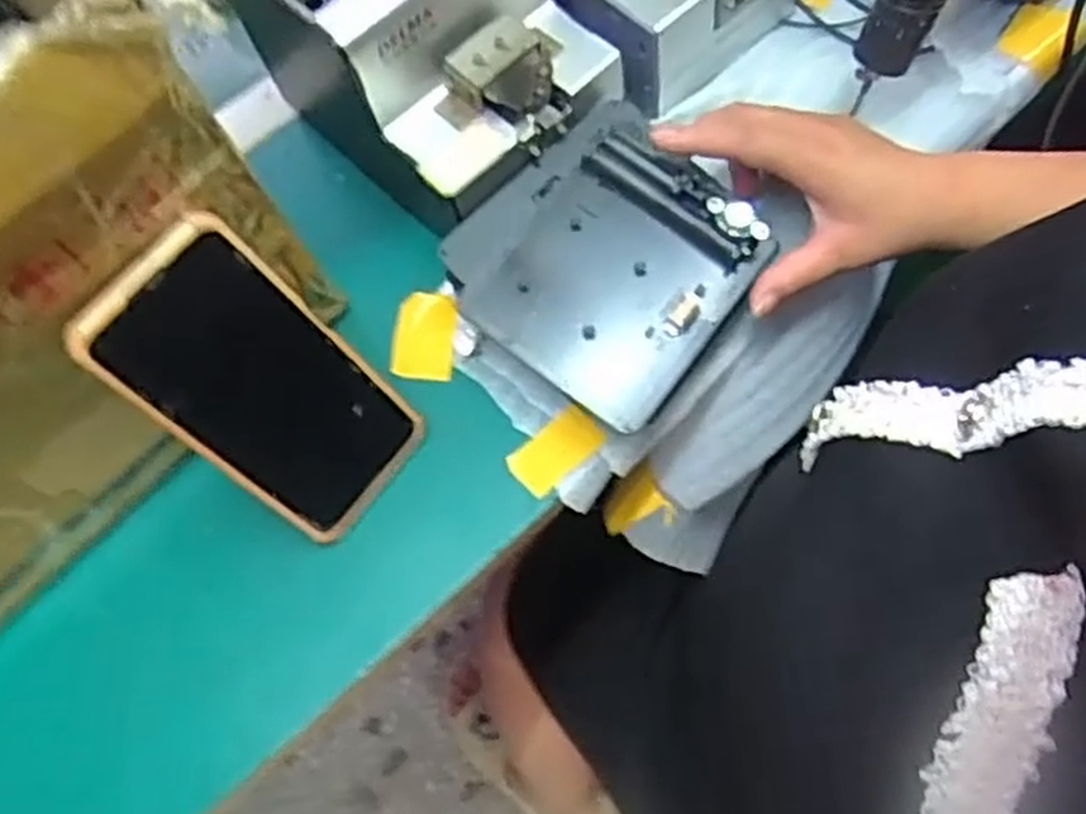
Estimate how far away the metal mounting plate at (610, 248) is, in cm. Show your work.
Edge pixels: (495, 193), (698, 362)
True size ≈ 13.7 cm
Size in pixels = √((698 − 495)² + (362 − 193)²) = 264 px
Focal length ≈ 950 px
Distance from the camera = focal length × true size / size in pixels = 950 × 13.7 / 264 = 49.3 cm
